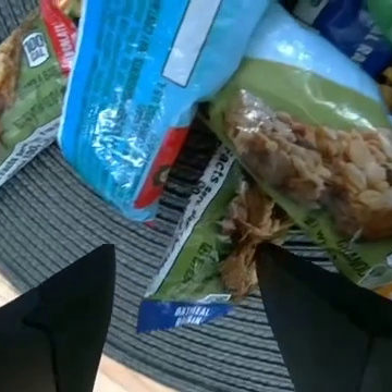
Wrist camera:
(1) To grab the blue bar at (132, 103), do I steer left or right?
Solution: left
